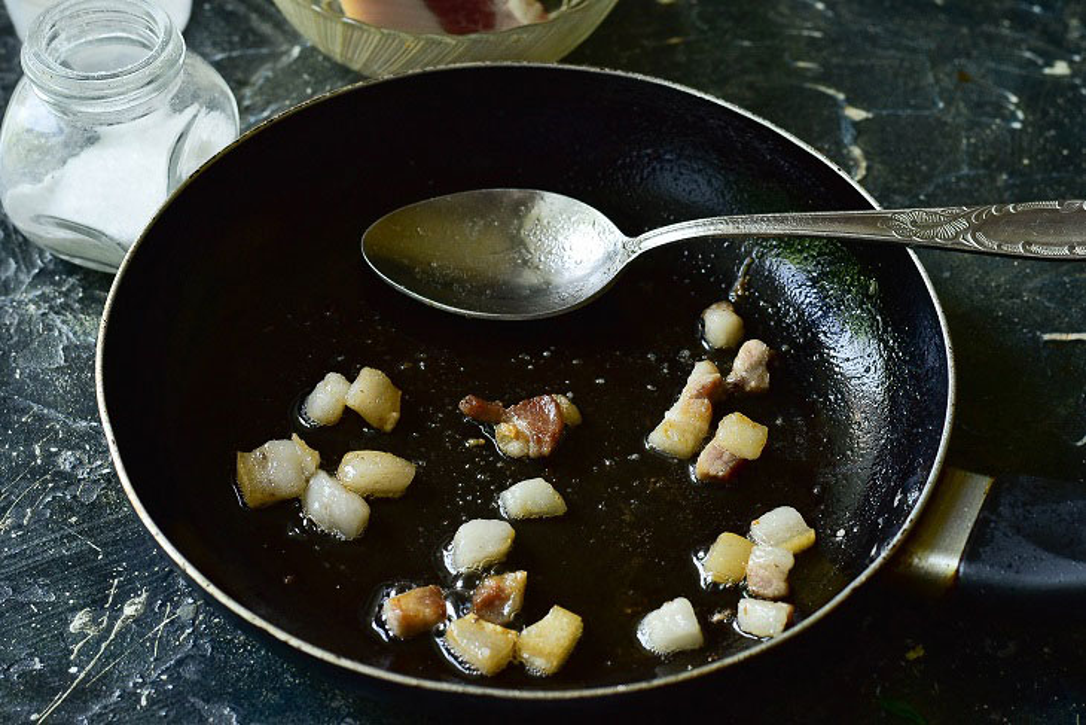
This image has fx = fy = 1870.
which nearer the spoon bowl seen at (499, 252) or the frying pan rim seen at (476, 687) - The frying pan rim
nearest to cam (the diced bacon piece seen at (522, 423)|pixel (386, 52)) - The diced bacon piece seen at (522, 423)
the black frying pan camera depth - 54cm
